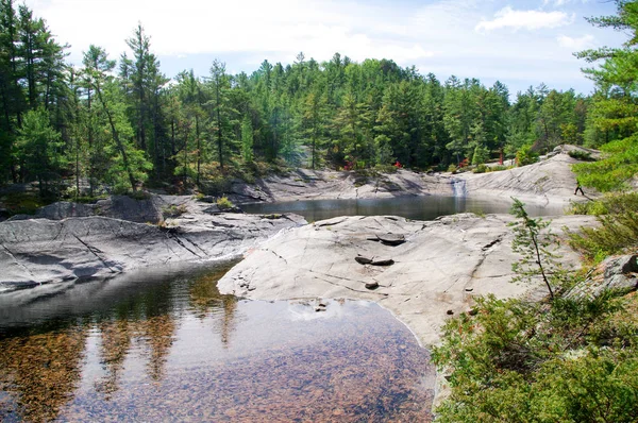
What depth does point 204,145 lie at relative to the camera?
204 ft

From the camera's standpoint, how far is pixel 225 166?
68.8m

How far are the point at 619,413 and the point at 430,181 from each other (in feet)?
235

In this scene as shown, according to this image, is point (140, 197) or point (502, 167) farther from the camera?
point (502, 167)

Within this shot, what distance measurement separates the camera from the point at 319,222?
2858cm

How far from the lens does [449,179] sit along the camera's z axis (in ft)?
249

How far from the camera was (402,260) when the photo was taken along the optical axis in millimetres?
21750

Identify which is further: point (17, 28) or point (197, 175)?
point (197, 175)

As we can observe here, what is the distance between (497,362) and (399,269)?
38.2 ft

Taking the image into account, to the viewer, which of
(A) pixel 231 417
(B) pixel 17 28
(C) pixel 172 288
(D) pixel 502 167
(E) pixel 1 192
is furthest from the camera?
(D) pixel 502 167

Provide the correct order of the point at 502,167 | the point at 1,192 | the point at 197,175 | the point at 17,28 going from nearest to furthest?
1. the point at 1,192
2. the point at 17,28
3. the point at 197,175
4. the point at 502,167

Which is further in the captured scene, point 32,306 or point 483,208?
point 483,208

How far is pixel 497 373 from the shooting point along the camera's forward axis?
8.70 m

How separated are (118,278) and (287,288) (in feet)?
37.3

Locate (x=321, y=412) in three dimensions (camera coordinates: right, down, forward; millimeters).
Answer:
(65, 4903, 10406)

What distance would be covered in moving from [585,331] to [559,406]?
12.1ft

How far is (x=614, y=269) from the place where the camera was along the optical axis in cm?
1037

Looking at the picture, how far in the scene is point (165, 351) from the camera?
47.3ft

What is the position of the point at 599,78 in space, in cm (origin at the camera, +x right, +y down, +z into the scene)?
(1013, -482, 1546)

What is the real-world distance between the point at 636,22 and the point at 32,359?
74.0 ft

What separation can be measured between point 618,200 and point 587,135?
73.4m

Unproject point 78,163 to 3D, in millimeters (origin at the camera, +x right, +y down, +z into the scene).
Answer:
(-23232, -4667, 41250)

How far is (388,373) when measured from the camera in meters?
12.3
